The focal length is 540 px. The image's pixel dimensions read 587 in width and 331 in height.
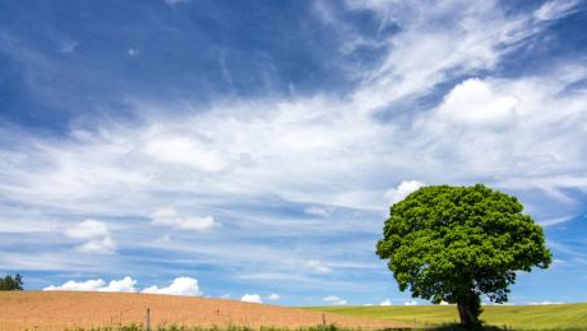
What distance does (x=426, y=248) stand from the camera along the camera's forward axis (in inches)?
1508

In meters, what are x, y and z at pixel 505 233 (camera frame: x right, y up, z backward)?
(15.56, -4.98, -38.64)

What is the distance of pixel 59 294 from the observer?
57.8 m

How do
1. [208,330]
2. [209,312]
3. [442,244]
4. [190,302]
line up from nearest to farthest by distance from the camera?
[208,330]
[442,244]
[209,312]
[190,302]

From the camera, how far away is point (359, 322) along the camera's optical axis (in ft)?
173

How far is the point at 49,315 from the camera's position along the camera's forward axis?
4134 cm

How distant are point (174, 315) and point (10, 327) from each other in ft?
58.0

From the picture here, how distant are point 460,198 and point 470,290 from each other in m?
7.17

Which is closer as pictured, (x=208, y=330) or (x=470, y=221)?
(x=208, y=330)

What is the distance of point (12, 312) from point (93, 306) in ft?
24.8

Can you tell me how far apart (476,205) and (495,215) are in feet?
5.35

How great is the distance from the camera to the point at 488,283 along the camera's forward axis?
4139cm

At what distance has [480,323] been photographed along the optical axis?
143 feet

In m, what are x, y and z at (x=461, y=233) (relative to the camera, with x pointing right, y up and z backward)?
(12.01, -4.86, -37.85)

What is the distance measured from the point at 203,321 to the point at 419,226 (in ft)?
59.2

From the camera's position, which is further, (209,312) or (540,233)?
(209,312)

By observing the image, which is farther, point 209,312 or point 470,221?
point 209,312

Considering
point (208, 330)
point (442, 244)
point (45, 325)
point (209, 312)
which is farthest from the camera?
point (209, 312)

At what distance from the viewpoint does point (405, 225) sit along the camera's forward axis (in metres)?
42.3

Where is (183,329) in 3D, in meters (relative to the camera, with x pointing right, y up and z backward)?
(-4.83, -7.19, -23.55)

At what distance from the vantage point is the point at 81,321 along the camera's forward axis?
3583 cm

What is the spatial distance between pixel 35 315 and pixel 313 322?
22.9 metres

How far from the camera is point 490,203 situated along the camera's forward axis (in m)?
40.4
